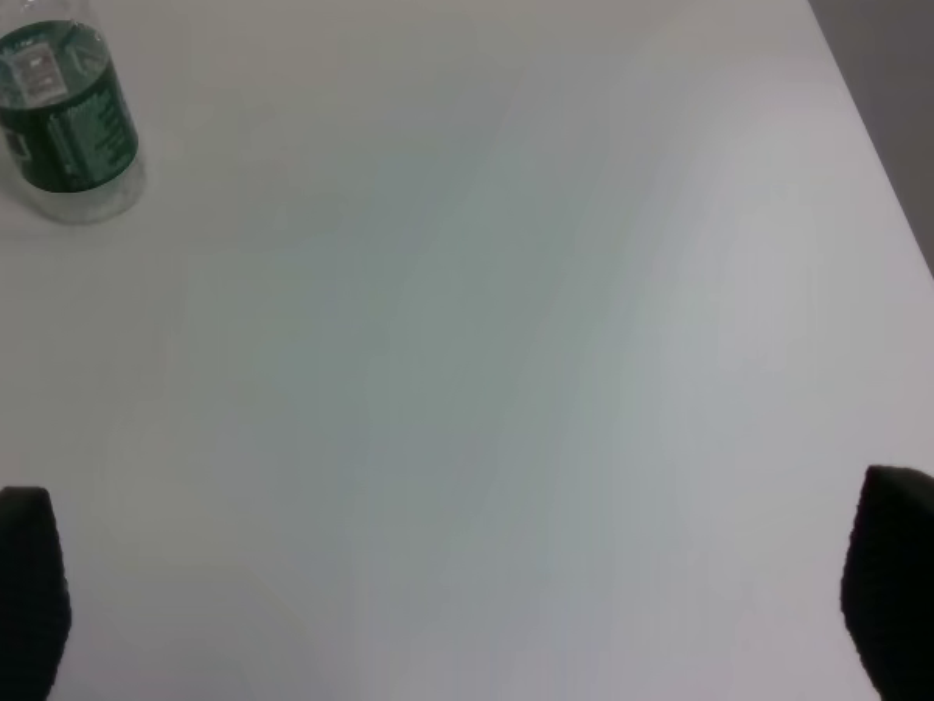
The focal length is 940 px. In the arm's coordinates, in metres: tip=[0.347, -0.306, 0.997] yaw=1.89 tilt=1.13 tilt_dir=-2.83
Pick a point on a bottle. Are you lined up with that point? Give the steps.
Bottle: at (34, 48)
Going straight down, the gripper lands: below the image
Error right in the image ≈ -0.148 m
Error up in the image ≈ 0.270 m
Image right, in the arm's axes = (cos(yaw), sin(yaw)) = (cos(1.89), sin(1.89)) = (-0.314, 0.949)
Image up, in the arm's axes = (-sin(yaw), cos(yaw)) = (-0.949, -0.314)
Move = error right * image right + error up * image up = -0.148 * (-0.314, 0.949) + 0.270 * (-0.949, -0.314) = (-0.210, -0.225) m
New position = tip + move = (0.347, -0.306) + (-0.210, -0.225) = (0.137, -0.531) m
Distance to move = sqrt((-0.210)^2 + (-0.225)^2) = 0.308 m
Lined up (within 0.02 m)? 0.308 >= 0.02, so no
